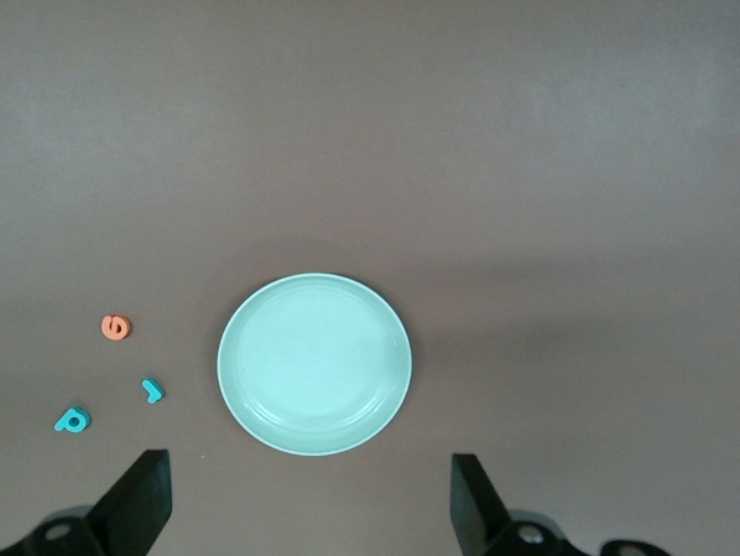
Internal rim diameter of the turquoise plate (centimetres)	19
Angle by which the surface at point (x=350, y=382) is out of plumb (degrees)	89
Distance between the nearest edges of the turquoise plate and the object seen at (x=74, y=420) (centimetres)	15
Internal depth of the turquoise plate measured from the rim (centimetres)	2
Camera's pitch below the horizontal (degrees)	77
